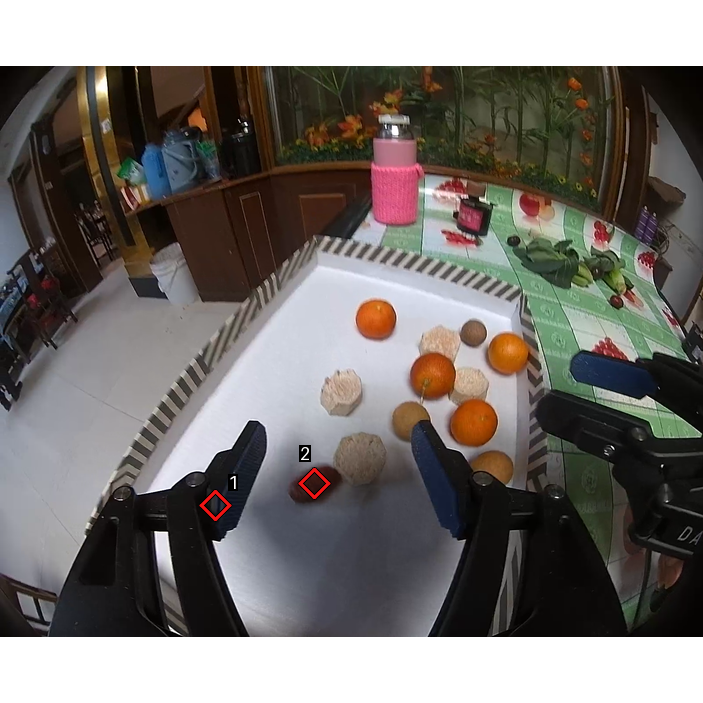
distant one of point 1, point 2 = Point 2
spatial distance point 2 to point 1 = 8.1 cm
